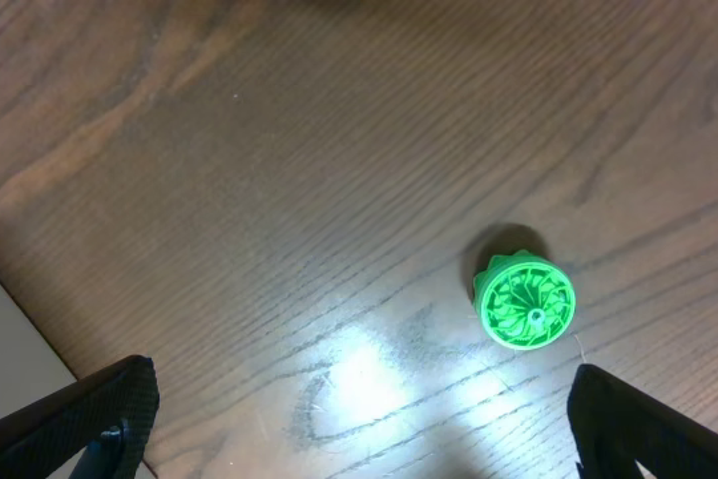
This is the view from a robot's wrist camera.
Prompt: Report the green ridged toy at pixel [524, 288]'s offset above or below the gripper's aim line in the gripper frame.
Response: down by 4.8 centimeters

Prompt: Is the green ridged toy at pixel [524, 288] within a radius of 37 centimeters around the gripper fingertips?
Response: yep

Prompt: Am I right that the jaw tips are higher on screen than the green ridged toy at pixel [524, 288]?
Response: nope

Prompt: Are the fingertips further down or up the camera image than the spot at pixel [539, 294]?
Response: down

